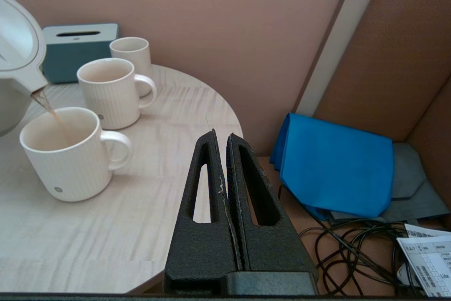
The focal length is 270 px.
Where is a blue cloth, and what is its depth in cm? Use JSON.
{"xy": [331, 158], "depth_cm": 69.8}
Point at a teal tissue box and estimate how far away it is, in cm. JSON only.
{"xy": [77, 42], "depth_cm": 55.3}
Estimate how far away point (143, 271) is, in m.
0.30
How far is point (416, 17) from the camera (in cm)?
56.7
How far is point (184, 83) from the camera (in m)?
0.62
